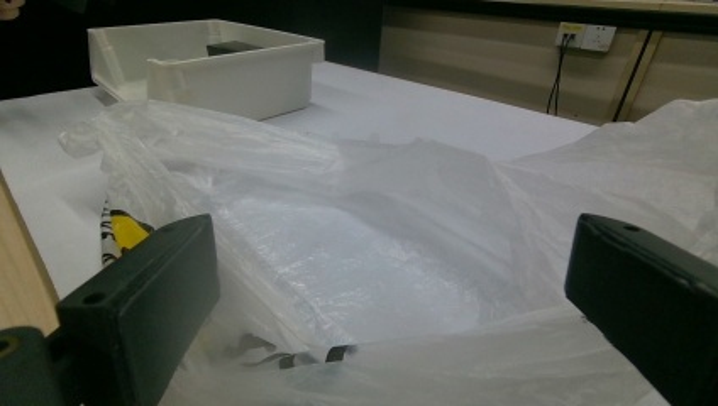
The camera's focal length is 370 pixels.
Question: Give me the depth of the spot at (585, 273). (Unit: inches)
Answer: ~3.3 inches

Question: What's the camera depth reading for the spot at (669, 291)? (Unit: inches)
Answer: ~2.5 inches

Question: camera to the spot at (627, 279) distance pls
(Unit: inches)
Answer: ~2.8 inches

Question: Depth reading at the spot at (388, 188)? (Unit: inches)
Answer: ~11.4 inches

Question: How far is the spot at (585, 273) located from the spot at (497, 73)? (Unit: inches)
Answer: ~62.6 inches

Question: What is the depth value of the spot at (497, 73)? (Unit: inches)
Answer: ~58.5 inches

